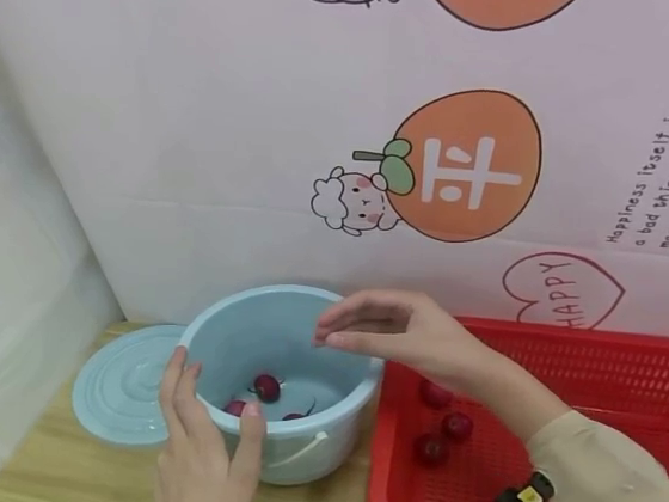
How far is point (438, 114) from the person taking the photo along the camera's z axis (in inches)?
18.43

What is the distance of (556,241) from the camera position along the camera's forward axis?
531 mm

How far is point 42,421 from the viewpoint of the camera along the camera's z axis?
2.047 feet

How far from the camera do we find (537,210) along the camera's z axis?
0.509 meters

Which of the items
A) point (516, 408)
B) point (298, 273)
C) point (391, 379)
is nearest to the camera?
point (516, 408)

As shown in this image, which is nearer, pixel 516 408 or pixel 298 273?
pixel 516 408

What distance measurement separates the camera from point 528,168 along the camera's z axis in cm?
48.4

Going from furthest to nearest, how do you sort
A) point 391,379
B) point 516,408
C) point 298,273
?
point 298,273 > point 391,379 > point 516,408

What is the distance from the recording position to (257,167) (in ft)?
1.779

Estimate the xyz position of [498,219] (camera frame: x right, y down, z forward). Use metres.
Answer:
(0.146, -0.030, 0.524)

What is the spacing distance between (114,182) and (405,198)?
1.016ft

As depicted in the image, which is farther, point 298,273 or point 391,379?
point 298,273

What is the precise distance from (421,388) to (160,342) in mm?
325

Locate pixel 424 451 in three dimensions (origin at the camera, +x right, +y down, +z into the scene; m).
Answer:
(0.092, 0.228, 0.570)

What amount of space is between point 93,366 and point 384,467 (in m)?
0.402

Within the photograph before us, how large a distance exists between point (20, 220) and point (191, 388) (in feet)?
0.963

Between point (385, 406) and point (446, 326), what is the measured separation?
12.3 centimetres

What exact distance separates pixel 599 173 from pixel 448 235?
0.445ft

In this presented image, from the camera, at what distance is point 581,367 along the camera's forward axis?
0.632 m

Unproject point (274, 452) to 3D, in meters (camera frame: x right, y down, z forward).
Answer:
(-0.053, 0.199, 0.486)

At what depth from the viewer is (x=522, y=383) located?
1.404 ft

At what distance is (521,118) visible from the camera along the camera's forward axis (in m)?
0.457
